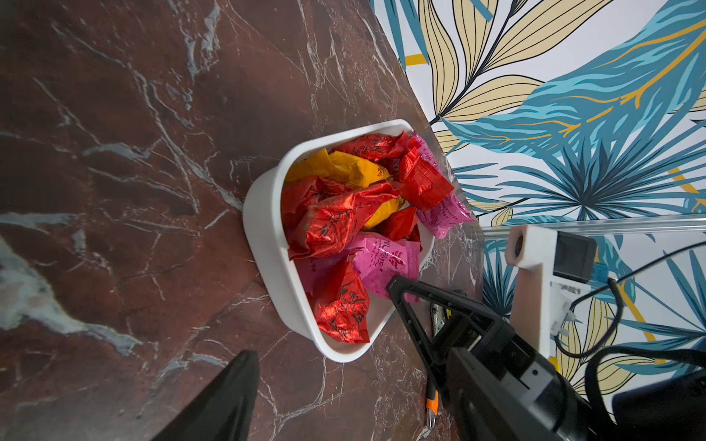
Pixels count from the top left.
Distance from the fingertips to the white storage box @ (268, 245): 9.1 cm.
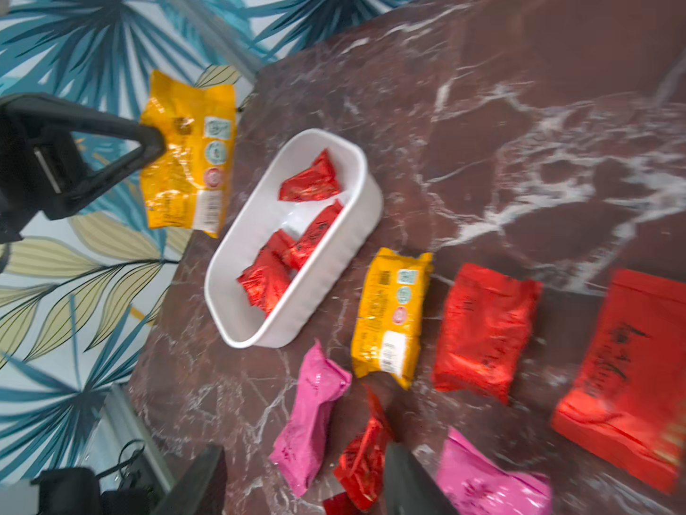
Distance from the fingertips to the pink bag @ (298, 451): 22.1 cm.
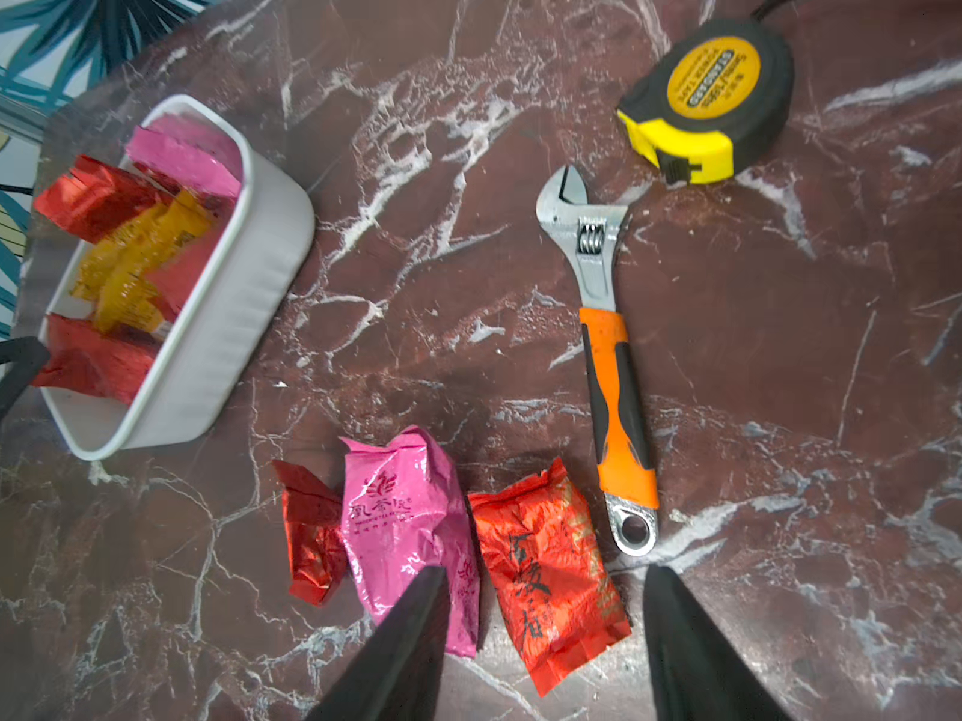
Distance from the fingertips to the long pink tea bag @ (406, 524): 13.8 cm.
